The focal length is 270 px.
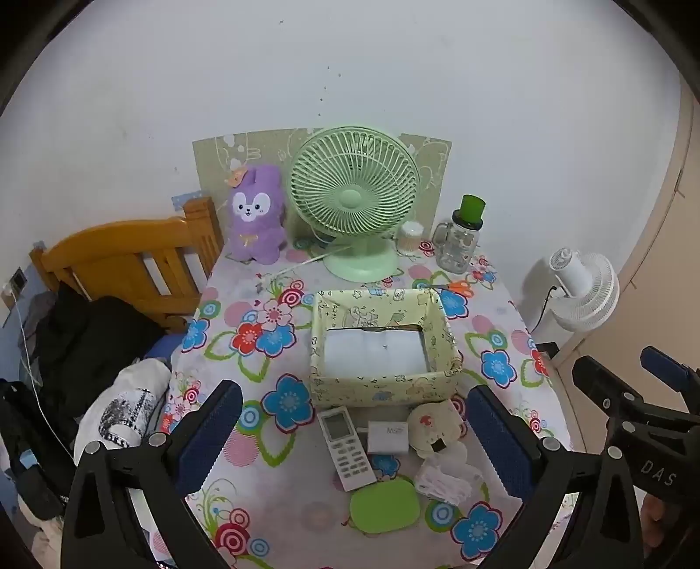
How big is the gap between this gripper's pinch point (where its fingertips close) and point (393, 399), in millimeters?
260

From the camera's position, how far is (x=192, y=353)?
42.8 cm

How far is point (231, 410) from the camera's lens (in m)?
0.095

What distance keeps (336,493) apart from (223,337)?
33.3 centimetres

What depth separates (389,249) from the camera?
63.3cm

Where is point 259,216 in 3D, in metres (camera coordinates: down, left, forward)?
(-0.192, 0.201, 0.531)

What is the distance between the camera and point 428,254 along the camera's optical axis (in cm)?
66.8

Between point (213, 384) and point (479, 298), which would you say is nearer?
point (213, 384)

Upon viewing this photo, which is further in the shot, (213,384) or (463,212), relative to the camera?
(463,212)

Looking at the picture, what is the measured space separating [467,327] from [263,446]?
429 millimetres

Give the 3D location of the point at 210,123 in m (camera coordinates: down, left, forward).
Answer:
(-0.403, 0.314, 0.431)

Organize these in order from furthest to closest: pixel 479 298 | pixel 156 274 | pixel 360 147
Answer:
pixel 156 274 > pixel 479 298 > pixel 360 147

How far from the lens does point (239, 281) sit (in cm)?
56.2

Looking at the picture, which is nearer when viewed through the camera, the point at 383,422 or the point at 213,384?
the point at 383,422

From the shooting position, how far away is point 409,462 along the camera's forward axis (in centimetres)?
33.2

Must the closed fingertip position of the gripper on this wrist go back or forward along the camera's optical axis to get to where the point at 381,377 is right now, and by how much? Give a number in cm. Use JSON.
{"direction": "forward", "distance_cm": 18.6}

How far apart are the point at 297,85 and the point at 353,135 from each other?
0.801ft

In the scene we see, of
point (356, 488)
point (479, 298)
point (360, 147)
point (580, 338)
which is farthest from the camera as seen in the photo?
point (580, 338)

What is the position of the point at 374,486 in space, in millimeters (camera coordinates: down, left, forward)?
(243, -29, 302)

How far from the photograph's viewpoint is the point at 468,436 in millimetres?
358

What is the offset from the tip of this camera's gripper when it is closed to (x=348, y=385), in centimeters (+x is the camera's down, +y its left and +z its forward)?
(6.4, 0.5, 19.3)

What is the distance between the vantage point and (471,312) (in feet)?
1.763

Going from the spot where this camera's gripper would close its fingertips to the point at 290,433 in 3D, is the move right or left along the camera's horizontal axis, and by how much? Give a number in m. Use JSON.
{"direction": "left", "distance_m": 0.091}

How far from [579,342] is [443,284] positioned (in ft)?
3.799

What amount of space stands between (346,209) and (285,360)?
268 millimetres

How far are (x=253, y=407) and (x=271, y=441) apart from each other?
0.063 metres

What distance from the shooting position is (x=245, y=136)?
0.473 meters
